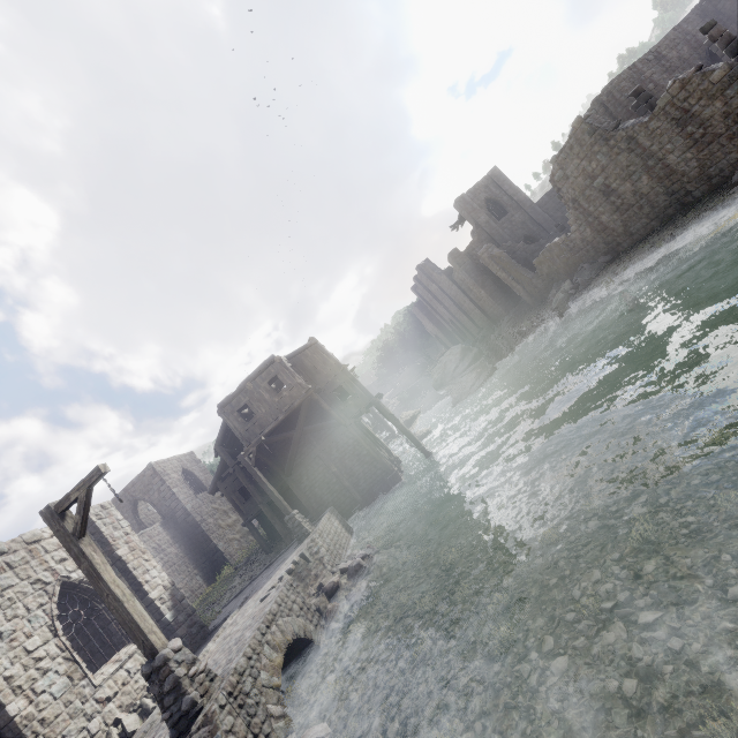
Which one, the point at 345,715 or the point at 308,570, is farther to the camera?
the point at 308,570

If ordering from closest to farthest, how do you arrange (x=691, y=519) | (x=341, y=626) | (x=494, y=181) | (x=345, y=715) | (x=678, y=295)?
(x=691, y=519) < (x=345, y=715) < (x=341, y=626) < (x=678, y=295) < (x=494, y=181)

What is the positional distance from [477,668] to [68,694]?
11.0 m

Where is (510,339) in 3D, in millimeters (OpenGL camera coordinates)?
(13351, 2779, -34875)

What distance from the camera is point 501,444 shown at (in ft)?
45.6

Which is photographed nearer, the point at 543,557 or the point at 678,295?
the point at 543,557

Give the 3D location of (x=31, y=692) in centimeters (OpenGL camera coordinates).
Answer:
(-823, -789, -900)

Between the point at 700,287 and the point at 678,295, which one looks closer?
the point at 700,287

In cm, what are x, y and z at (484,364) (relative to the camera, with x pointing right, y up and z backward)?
(1162, 40, -3700)

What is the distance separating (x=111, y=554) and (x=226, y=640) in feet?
20.7

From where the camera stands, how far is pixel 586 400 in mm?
11391

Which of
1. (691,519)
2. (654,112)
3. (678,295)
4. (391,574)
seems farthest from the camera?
(654,112)

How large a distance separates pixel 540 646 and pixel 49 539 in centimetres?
1513

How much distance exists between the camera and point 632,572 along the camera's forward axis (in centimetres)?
496

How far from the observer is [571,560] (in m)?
5.98

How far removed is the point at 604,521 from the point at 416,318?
6895cm

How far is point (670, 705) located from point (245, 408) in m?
22.8

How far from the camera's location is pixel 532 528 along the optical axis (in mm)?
7586

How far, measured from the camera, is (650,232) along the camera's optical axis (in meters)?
20.4

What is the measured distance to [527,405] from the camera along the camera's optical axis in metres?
15.7

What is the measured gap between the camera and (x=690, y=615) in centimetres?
399

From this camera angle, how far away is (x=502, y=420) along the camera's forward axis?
54.9 feet

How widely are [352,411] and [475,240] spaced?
2656 centimetres
